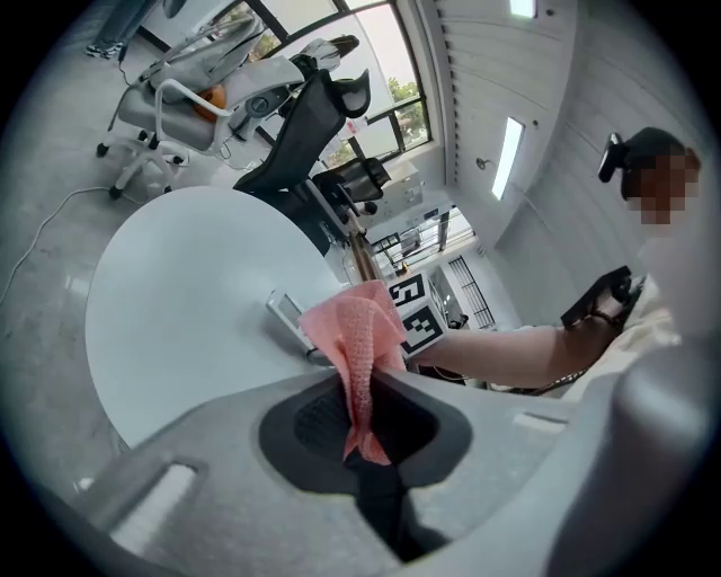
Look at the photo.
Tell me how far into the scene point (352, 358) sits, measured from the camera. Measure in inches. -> about 3.7 inches
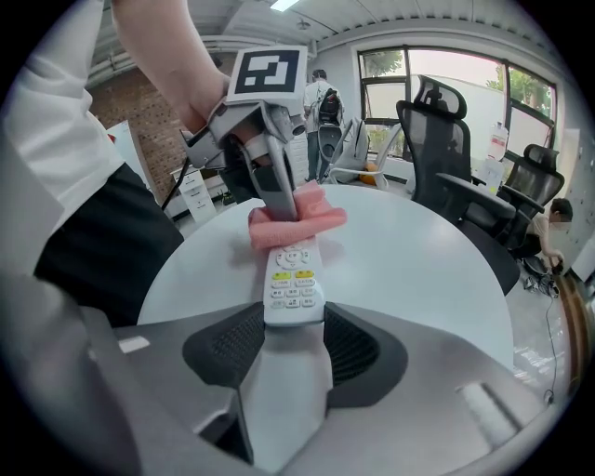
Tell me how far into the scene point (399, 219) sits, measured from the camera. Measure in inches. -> about 7.9 inches
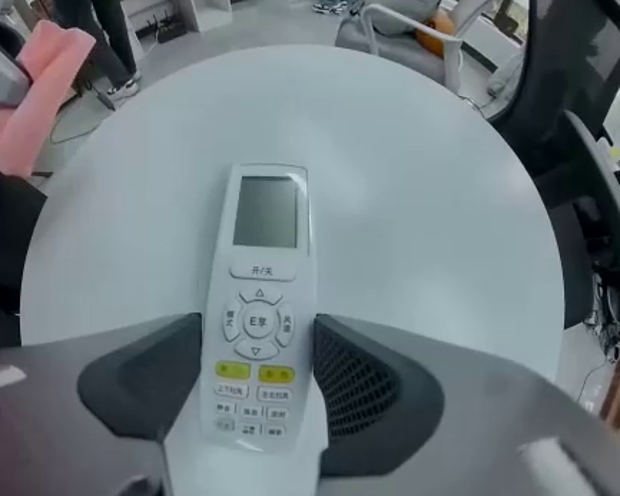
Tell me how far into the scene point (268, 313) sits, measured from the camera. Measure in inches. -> about 4.3 inches
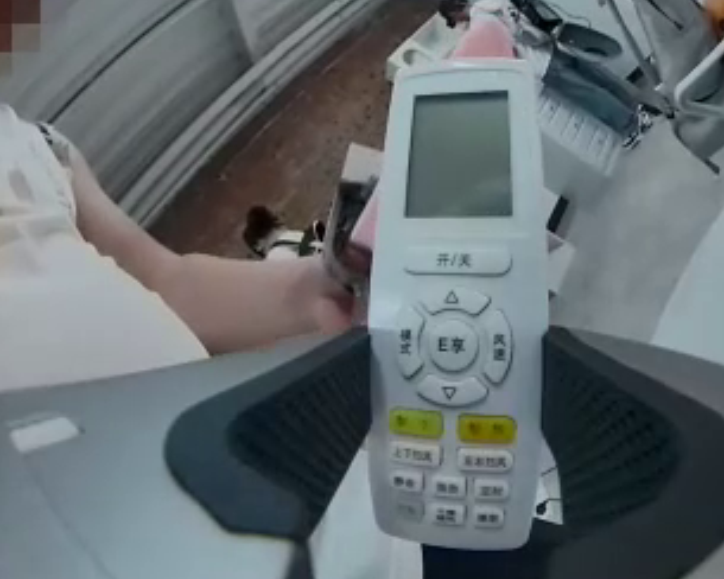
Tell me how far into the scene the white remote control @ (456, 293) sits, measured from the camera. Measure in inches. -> about 3.9 inches
